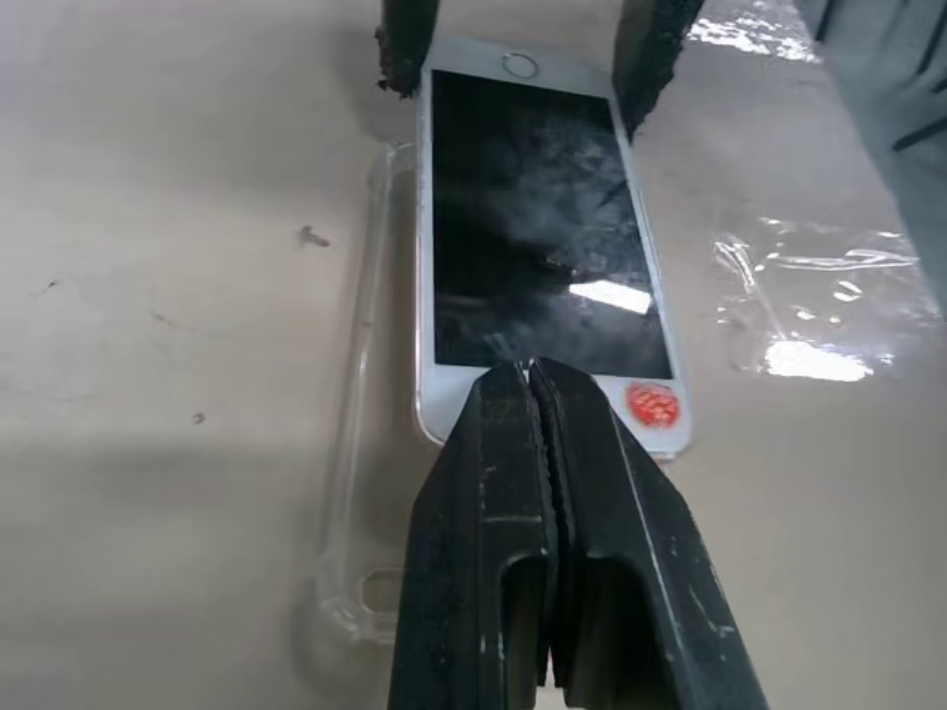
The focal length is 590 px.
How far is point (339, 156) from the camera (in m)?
0.155
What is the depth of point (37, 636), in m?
0.086
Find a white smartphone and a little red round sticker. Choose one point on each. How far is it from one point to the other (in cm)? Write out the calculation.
White smartphone: at (537, 265), depth: about 12.7 cm
Little red round sticker: at (653, 403), depth: about 11.6 cm
Offset in the image plane: about 3.6 cm
Depth offset = 12.7 - 11.6 = 1.1 cm
Distance = sqrt(offset in the image plane^2 + depth offset^2) = sqrt(3.6^2 + 1.1^2) = 3.8 cm
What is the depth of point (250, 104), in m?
0.160
